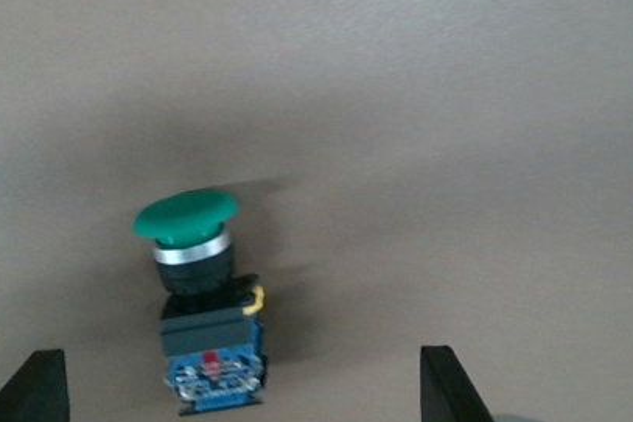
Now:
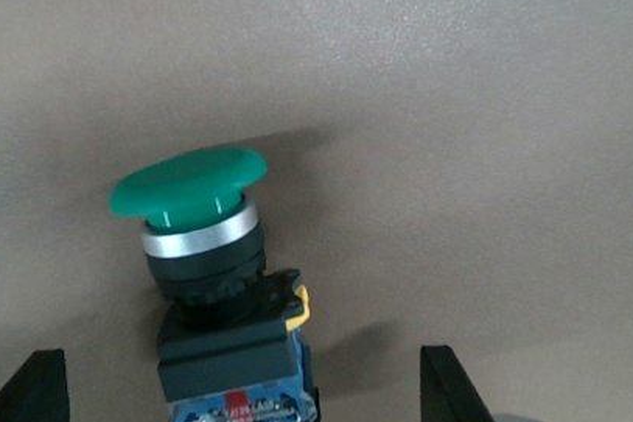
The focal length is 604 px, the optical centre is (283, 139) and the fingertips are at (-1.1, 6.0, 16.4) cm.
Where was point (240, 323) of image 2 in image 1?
[214, 307]
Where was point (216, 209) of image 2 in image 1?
[203, 234]
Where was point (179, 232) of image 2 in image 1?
[177, 248]
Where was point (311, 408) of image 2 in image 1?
[260, 366]
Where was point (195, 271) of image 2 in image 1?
[186, 274]
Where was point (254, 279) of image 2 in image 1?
[225, 280]
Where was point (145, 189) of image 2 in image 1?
[156, 219]
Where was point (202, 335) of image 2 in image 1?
[189, 315]
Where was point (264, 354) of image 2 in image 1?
[229, 330]
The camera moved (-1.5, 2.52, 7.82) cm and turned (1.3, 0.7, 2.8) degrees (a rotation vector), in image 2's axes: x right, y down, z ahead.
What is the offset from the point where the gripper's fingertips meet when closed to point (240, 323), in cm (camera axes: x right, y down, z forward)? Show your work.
In image 1: (214, 307)
Lens distortion: small
With the camera's turn undone = (214, 307) rotated by (-1.3, -0.7, -2.8) degrees = (215, 325)
Disparity in x = 215 − 240 = -25 px
Pixels from centre = 215 − 283 = -68 px
Depth = (focal length × move right − pixels from centre × move ahead) / disparity = (604 × (-1.5) − (-68) × 7.82) / (-25) = (-906 − (-531.76)) / (-25) = -374.24 / (-25) = 15.0 cm
Right of the camera = (x − centre x) × depth / focal length = (240 − 283) × 15.0 / 604 = -1.1 cm
Down from the camera = (y − centre y) × depth / focal length = (323 − 139) × 15.0 / 604 = 4.6 cm
Offset = (right, down, depth) − fingertips = (-1.1, 4.6, 15.0) − (-1.1, 6.0, 16.4) = (0.0, -1.4, -1.4) cm
Would closing now pinch that exact spot? maybe
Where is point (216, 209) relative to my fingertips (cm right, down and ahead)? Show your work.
In image 1: (203, 234)
Lens distortion: small
With the camera's turn undone = (203, 234) rotated by (-1.3, -0.7, -2.8) degrees = (200, 252)
Disparity in y = 252 − 209 = 43 px
Pixels from centre = 252 − 139 = 113 px
Depth = (focal length × move down − pixels from centre × move ahead) / disparity = (604 × 2.52 − 113 × 7.82) / 43 = (1522.08 − 883.66) / 43 = 638.42 / 43 = 14.8 cm
Right of the camera = (x − centre x) × depth / focal length = (216 − 283) × 14.8 / 604 = -1.6 cm
Down from the camera = (y − centre y) × depth / focal length = (209 − 139) × 14.8 / 604 = 1.7 cm
Offset = (right, down, depth) − fingertips = (-1.6, 1.7, 14.8) − (-1.1, 6.0, 16.4) = (-0.5, -4.3, -1.6) cm
Would closing now pinch that exact spot? no
